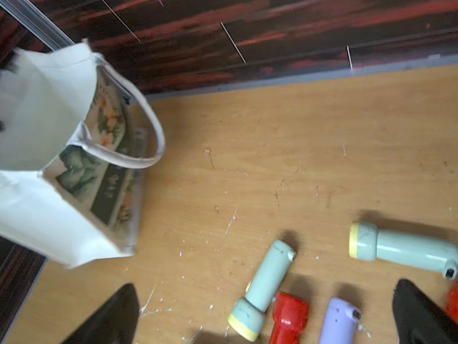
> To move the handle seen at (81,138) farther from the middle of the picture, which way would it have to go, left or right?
left
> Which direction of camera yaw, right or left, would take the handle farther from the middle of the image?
right
